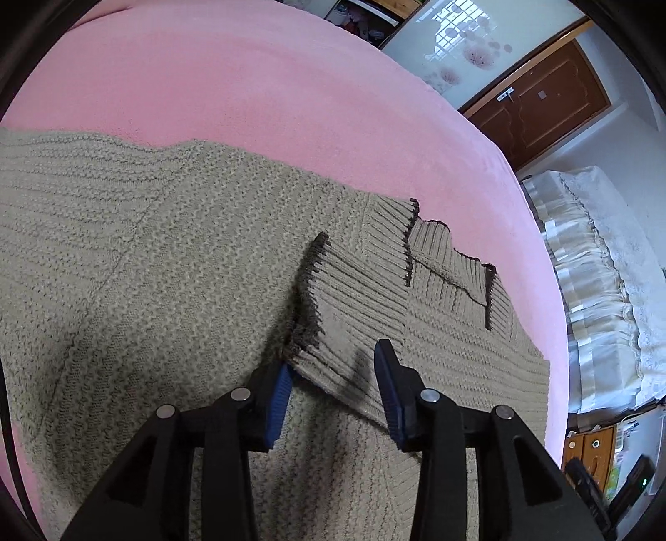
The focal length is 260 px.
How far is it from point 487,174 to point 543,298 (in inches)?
13.22

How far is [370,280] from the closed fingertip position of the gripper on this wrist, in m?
0.043

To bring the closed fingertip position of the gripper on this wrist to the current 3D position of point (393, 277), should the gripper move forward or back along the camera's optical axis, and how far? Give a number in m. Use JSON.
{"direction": "forward", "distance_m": 0.026}

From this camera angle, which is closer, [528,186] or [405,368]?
[405,368]

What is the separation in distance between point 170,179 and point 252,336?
95mm

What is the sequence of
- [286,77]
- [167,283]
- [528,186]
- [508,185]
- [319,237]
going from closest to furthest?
[167,283]
[319,237]
[286,77]
[508,185]
[528,186]

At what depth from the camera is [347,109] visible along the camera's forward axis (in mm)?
262

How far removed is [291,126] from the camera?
0.631 feet

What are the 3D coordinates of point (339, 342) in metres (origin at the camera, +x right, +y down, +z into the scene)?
(0.004, 0.027, 0.116)

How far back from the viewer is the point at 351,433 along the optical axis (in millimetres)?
105

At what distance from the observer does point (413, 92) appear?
529 mm

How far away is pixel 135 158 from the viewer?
102 mm

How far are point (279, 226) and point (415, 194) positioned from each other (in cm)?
17.6

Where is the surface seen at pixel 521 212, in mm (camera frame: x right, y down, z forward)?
(553, -202, 577)

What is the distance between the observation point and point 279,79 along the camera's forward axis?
221 millimetres

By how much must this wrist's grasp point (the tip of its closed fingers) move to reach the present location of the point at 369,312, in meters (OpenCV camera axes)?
(0.020, -0.019, 0.004)

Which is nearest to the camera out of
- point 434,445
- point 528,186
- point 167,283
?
point 434,445

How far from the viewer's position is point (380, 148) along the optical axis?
254 mm

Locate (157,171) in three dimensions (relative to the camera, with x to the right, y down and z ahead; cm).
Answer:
(-9.5, -6.1, 10.8)

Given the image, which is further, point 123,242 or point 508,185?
point 508,185

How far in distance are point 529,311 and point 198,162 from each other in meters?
0.468

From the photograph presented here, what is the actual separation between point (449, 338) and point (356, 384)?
8.6 centimetres

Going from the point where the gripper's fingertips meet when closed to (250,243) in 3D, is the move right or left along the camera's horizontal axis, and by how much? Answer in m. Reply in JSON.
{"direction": "left", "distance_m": 0.039}

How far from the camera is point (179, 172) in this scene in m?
0.115

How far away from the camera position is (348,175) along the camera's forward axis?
0.663ft

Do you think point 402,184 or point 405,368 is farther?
point 402,184

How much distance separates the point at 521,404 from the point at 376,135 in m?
0.349
